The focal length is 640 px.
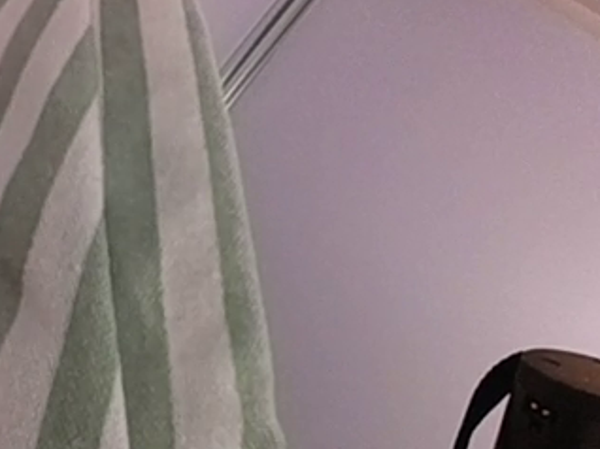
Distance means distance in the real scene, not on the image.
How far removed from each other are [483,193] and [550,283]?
131 mm

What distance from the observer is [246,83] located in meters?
0.822

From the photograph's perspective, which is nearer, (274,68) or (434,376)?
(434,376)

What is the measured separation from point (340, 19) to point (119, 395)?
0.793m

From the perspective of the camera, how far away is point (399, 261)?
2.409ft

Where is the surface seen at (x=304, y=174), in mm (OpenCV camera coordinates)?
(6, -60, 779)

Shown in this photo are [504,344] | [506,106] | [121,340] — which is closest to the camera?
[121,340]

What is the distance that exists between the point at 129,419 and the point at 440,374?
638 millimetres

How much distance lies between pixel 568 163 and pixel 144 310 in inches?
28.69

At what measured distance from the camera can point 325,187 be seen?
77.0cm

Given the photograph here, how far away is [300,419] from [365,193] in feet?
0.898

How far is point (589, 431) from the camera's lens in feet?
0.518

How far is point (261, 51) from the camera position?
81.5 cm

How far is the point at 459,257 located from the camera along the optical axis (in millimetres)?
726

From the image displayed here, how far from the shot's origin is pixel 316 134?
31.11 inches

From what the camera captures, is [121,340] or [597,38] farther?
[597,38]

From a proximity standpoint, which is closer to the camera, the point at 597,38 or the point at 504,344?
the point at 504,344

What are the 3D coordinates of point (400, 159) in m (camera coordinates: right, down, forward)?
(0.121, -0.079, 0.767)

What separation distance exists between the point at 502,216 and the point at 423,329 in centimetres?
16.4

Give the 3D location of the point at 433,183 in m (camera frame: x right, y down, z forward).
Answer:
(0.157, -0.049, 0.754)

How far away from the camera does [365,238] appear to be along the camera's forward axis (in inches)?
29.41

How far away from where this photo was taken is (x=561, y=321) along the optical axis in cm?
69.1

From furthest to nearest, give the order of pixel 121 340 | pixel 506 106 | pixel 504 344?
pixel 506 106 → pixel 504 344 → pixel 121 340
